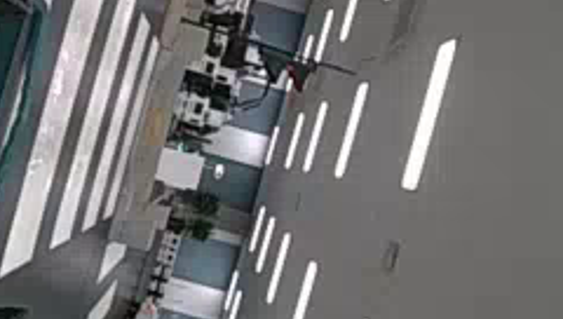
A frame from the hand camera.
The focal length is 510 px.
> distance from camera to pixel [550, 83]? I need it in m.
It's roughly 2.94 m from the lens.
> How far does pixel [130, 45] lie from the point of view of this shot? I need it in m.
4.72 m.
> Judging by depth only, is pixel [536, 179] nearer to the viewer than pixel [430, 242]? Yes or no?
yes
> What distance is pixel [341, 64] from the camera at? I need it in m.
8.62 m.
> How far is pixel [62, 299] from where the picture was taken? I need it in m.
Estimated at 4.75 m.
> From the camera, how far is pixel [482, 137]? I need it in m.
That's 3.49 m.
